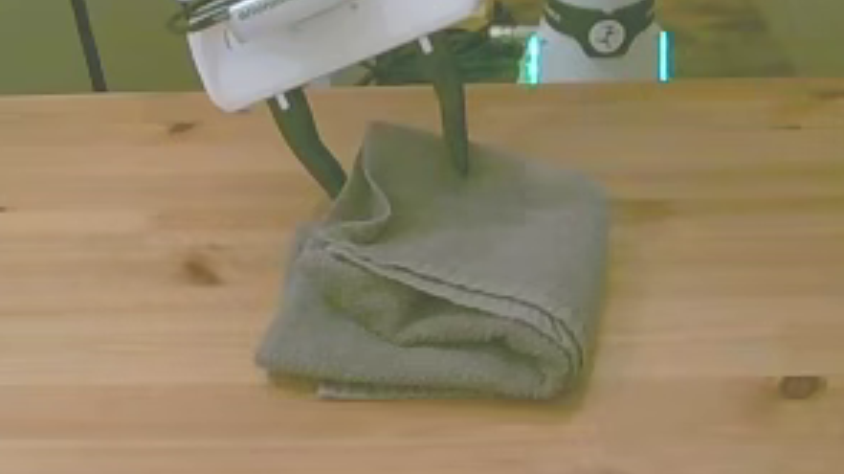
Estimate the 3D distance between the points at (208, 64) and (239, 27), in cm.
3.4
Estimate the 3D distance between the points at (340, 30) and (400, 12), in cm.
4.2
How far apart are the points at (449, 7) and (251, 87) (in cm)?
14.8
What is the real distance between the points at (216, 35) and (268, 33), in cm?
3.7
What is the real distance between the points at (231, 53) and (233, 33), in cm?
1.4
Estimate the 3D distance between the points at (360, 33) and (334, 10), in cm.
2.2
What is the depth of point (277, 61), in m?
0.755
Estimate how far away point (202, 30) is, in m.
0.755
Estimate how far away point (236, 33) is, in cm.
75.7
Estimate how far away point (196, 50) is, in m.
0.759
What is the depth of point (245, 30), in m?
0.756
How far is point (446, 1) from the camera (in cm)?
72.0
